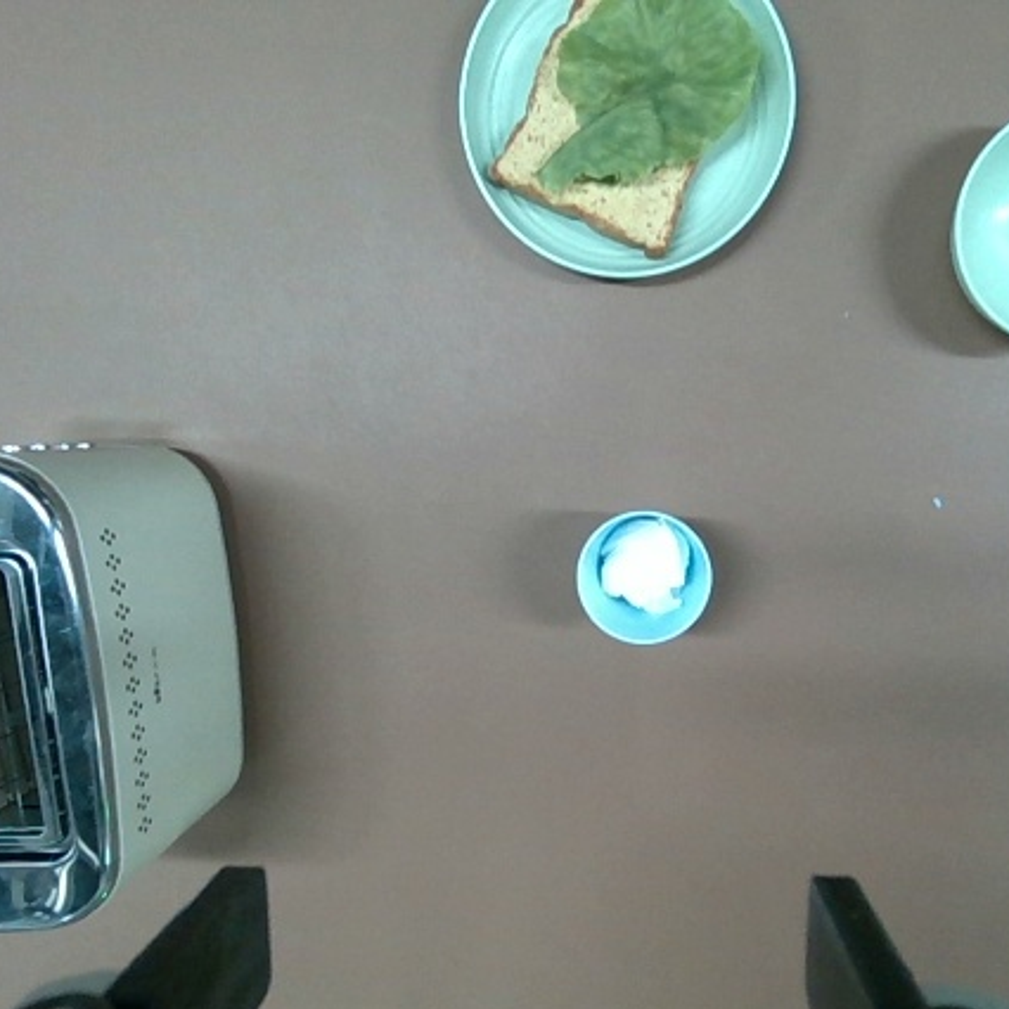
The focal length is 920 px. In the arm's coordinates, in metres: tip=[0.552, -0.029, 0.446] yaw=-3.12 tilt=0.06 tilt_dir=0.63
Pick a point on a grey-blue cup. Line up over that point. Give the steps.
Grey-blue cup: pixel (645, 576)
Going straight down, the gripper lands at: (616, 594)
Error right in the picture ≈ 0.018 m
Error up in the picture ≈ 0.012 m
Picture right, in the arm's axes = (cos(yaw), sin(yaw)) = (cos(-3.12), sin(-3.12)) = (-1.000, -0.022)
Picture up, in the arm's axes = (-sin(yaw), cos(yaw)) = (0.022, -1.000)
Move = error right × picture right + error up × picture up = 0.018 × (-1.000, -0.022) + 0.012 × (0.022, -1.000) = (-0.018, -0.012) m
Target = tip + move = (0.552, -0.029) + (-0.018, -0.012) = (0.534, -0.041) m
Distance to move = √((-0.018)² + (-0.012)²) = 0.022 m
Lined up to begin with (within 0.02 m)? 0.022 ≥ 0.02, so no
